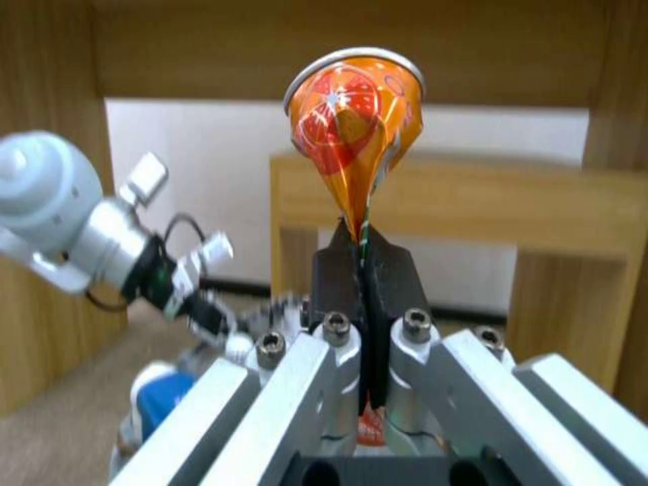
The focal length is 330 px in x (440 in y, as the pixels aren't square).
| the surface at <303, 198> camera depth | 0.564 m |
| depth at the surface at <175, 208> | 1.286 m |
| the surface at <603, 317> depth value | 0.529 m |
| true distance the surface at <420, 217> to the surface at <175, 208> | 1.055 m |
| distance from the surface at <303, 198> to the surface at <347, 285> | 0.463 m |
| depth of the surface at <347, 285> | 0.108 m |
